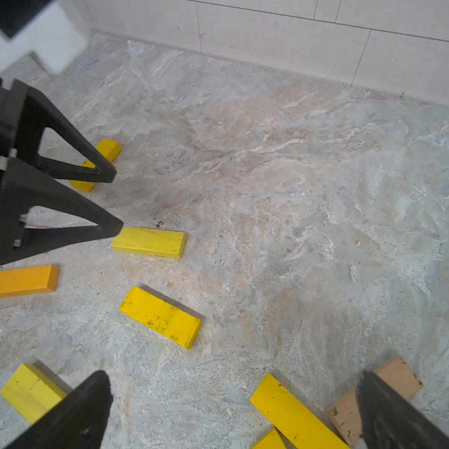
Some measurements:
In the direction the gripper is pointing, how far off is the orange block at 36,279 in inches?
~7.6 in
The orange block at 36,279, relative to the gripper: left side or right side?
Left
how far from the yellow block at 176,324 are the gripper tips right now
(in inches)
~7.7 in
